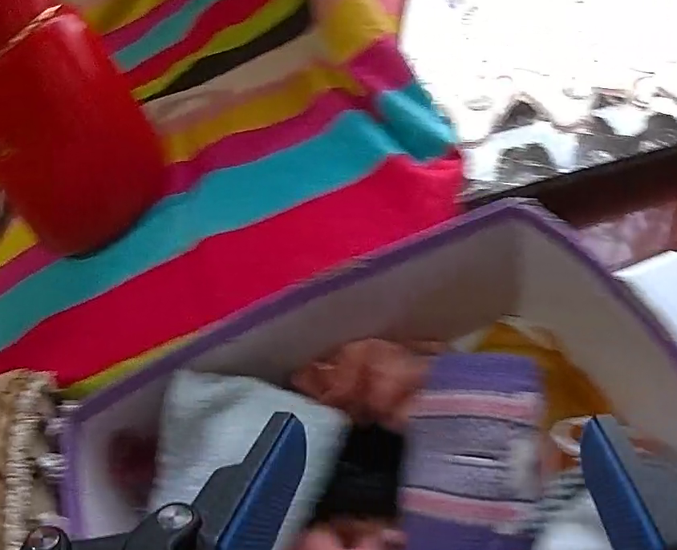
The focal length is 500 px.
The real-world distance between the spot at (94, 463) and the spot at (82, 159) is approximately 19.5 cm.
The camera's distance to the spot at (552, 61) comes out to 83.9 cm.
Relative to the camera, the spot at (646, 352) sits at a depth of 20.9 cm.
